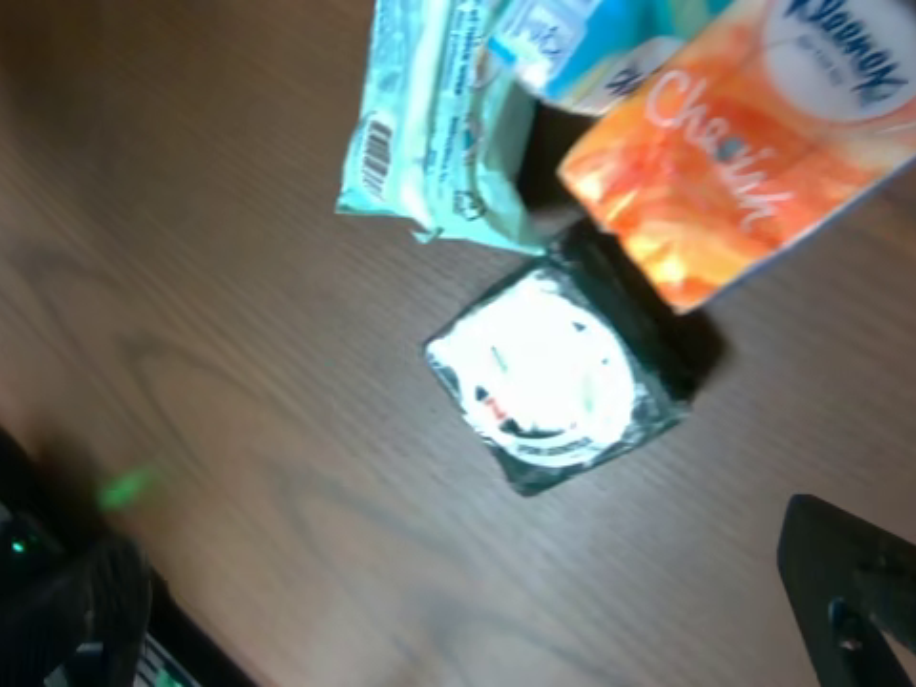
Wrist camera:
If I put my fingers on the right side of the green packet at (447, 111), from the camera's view, are they between the green packet at (447, 111) and the orange Kleenex pack? Return JSON.
Answer:
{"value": "yes"}
Scanning the photo from the right edge inward, does the green packet at (447, 111) show up earlier than the orange Kleenex pack? Return JSON.
Answer:
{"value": "no"}
